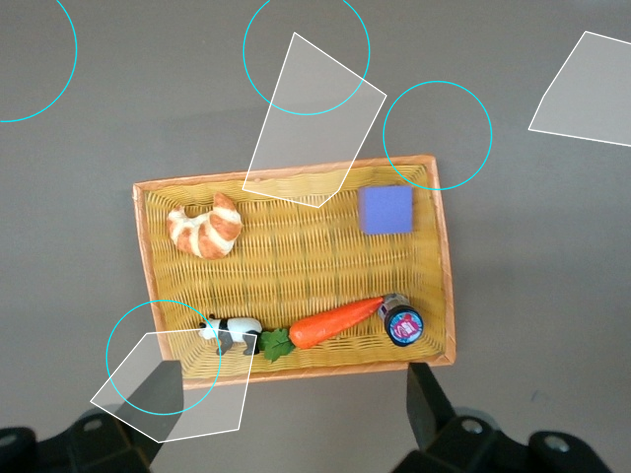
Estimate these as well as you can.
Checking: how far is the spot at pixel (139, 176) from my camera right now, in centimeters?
55.0 cm

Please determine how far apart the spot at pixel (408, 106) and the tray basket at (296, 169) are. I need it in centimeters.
19.6 cm

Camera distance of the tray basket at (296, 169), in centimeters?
49.1 cm

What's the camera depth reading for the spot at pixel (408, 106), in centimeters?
54.6 cm

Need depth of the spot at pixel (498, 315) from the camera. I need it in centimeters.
57.7 cm

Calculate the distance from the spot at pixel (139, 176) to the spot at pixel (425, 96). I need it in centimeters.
42.8 cm

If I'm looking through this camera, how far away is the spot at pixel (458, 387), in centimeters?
58.6 cm

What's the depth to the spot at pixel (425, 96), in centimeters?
54.5 cm

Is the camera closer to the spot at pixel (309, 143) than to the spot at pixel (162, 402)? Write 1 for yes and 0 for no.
0

